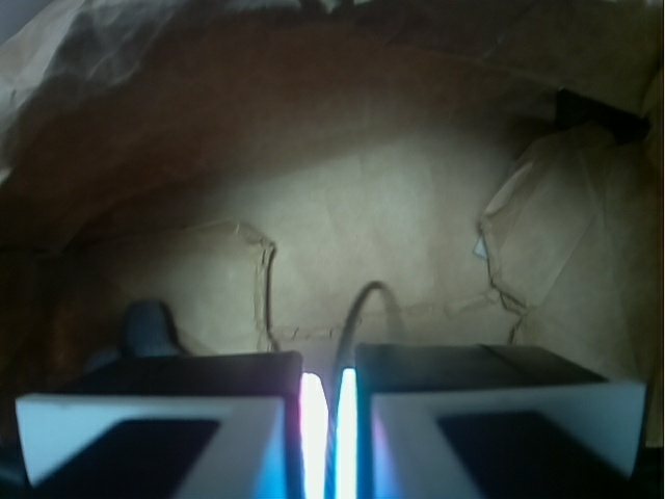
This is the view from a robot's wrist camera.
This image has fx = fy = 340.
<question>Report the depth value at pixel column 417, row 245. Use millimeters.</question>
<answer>about 150 millimeters</answer>
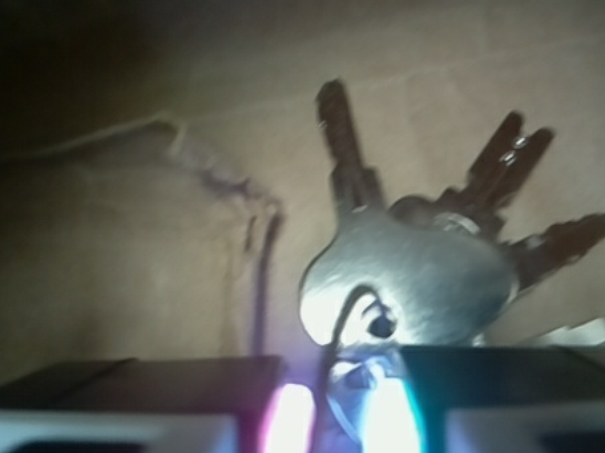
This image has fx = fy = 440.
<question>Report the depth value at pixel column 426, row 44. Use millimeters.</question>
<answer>about 80 millimeters</answer>
